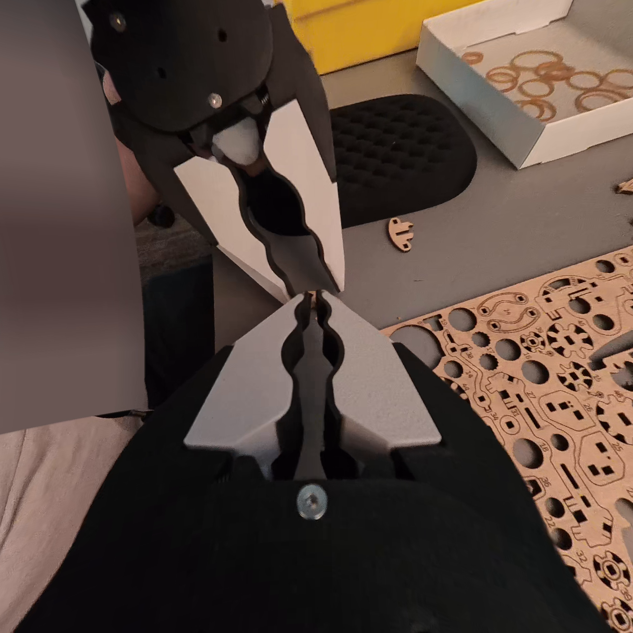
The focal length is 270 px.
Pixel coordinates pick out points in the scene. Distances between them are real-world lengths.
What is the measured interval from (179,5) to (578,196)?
0.855 feet

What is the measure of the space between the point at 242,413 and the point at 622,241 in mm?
252

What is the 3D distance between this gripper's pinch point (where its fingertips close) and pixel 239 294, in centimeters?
6.8

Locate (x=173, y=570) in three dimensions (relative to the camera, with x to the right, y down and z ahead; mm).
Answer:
(-23, 40, 42)

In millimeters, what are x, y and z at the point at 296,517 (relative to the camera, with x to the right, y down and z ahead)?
(-4, 36, 48)

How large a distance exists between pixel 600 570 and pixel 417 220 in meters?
0.203

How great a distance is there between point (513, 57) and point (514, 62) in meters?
0.010

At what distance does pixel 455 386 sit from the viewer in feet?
0.479

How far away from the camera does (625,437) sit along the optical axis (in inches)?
5.00

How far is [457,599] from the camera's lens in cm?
3.9

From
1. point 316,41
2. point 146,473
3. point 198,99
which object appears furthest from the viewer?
point 316,41

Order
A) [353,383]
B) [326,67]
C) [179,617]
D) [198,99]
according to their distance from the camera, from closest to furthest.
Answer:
1. [179,617]
2. [353,383]
3. [198,99]
4. [326,67]

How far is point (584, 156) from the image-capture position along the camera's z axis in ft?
0.674

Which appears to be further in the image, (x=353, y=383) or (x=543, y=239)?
(x=543, y=239)

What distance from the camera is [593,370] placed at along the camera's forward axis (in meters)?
0.144

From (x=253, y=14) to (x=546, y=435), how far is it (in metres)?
0.232

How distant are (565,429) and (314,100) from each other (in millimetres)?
202

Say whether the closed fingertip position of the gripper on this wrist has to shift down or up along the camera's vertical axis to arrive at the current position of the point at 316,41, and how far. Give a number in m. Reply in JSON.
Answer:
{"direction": "up", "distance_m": 0.268}

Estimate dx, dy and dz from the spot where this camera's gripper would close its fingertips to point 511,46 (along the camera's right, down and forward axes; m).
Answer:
(0.204, -0.267, 0.123)

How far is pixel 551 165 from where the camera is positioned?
206mm

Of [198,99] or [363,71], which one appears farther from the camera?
[363,71]

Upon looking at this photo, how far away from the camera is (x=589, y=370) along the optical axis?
0.141 metres

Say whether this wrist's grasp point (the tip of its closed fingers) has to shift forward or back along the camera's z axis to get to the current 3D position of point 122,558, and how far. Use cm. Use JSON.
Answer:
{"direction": "back", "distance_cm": 11.0}

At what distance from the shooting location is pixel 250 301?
190 mm

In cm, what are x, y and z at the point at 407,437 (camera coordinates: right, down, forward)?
(2.2, 3.0, 6.5)

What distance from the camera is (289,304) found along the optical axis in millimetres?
119

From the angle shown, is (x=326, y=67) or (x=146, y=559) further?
(x=326, y=67)
